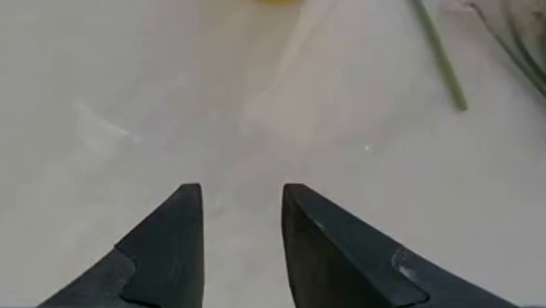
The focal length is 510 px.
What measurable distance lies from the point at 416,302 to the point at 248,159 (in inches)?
7.08

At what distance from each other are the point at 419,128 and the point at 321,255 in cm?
21.4

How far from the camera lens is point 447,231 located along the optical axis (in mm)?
252

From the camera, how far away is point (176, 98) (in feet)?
0.813

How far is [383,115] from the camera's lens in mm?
282

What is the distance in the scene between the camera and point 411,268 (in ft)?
0.241

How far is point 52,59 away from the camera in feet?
0.781

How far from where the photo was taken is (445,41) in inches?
13.19

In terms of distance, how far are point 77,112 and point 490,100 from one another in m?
0.235

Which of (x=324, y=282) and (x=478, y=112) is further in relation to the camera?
(x=478, y=112)

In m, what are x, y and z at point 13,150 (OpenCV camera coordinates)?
(-0.113, -0.001, 0.206)

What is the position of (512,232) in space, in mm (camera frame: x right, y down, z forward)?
(113, 37, 263)

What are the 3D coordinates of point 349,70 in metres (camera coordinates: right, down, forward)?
(0.042, -0.048, 0.295)

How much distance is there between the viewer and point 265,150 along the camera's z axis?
9.71 inches

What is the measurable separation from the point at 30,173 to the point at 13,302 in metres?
0.055

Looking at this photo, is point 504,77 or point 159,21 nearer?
point 159,21

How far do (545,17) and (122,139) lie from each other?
10.80 inches

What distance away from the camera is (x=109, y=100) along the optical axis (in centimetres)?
23.5

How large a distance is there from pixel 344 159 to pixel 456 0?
0.552 feet

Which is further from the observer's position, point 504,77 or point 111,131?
point 504,77

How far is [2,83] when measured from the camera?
22.2cm

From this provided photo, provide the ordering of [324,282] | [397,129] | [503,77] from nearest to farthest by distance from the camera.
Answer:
[324,282] < [397,129] < [503,77]

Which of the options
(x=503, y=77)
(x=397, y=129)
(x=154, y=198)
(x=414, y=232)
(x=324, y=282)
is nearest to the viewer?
(x=324, y=282)
